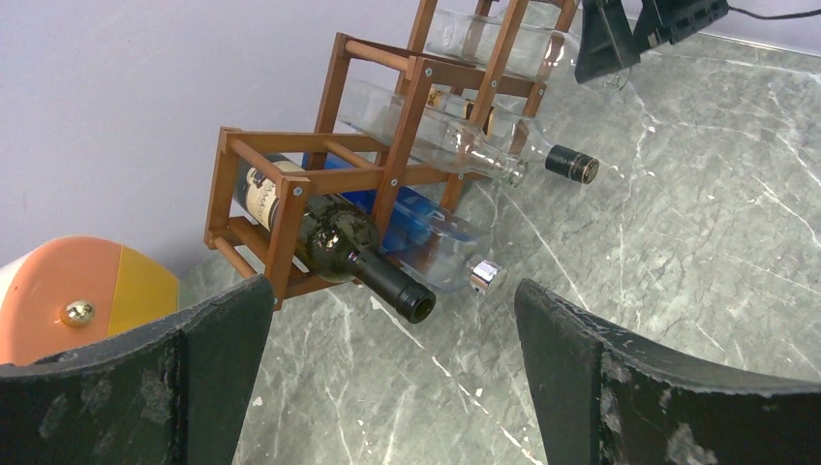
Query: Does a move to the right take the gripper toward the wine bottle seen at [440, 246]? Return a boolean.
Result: true
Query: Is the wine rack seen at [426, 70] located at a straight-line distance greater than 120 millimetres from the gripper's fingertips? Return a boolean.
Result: true
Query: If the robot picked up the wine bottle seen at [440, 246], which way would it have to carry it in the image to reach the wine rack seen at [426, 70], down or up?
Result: up
